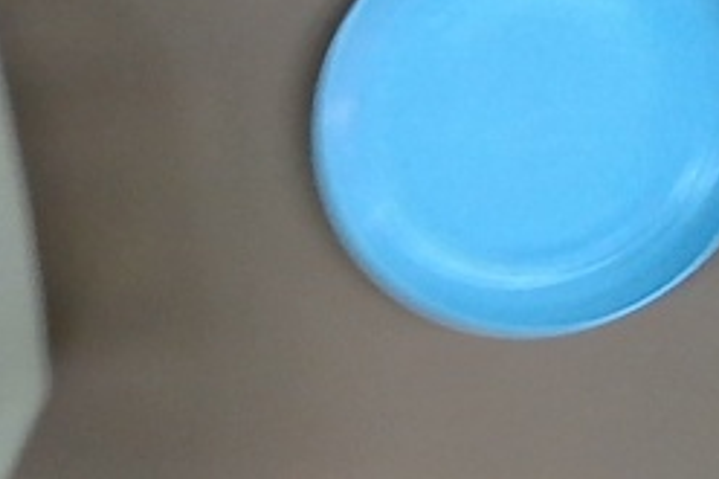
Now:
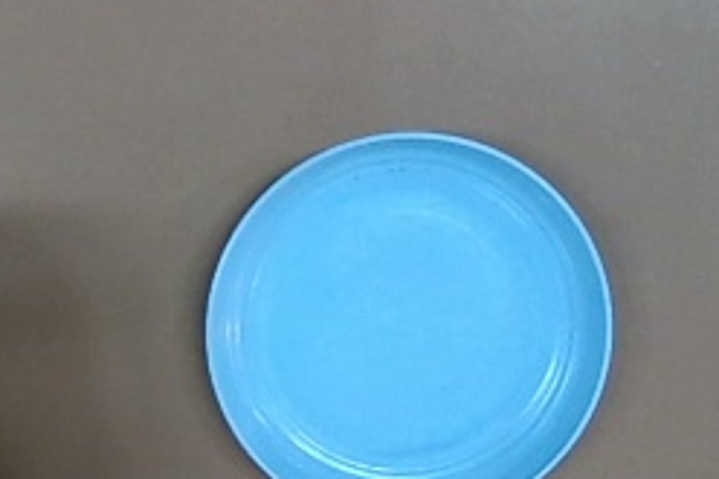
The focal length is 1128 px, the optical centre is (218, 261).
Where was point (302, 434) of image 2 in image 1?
[414, 230]
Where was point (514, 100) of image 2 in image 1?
out of view
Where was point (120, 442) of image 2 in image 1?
[212, 232]
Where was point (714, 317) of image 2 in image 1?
out of view
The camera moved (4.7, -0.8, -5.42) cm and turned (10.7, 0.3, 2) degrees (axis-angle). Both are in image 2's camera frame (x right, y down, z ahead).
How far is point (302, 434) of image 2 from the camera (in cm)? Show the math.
In image 1: (414, 230)
Lens distortion: small
With the camera's turn undone = (414, 230) rotated by (-10.7, -0.3, -2) degrees = (413, 435)
Shift in x = 413 − 302 = 111 px
Pixels from centre = 413 − 218 = 195 px
Depth = (focal length × move right − pixels from centre × move ahead) ÷ shift = (1128 × 4.7 − 195 × (-5.42)) ÷ 111 = (5301.6 − (-1056.9)) ÷ 111 = 6358.5 ÷ 111 = 57.3 cm
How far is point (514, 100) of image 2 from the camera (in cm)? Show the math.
In image 1: out of view, so can't triangulate
Depth ≈ 55.8 cm
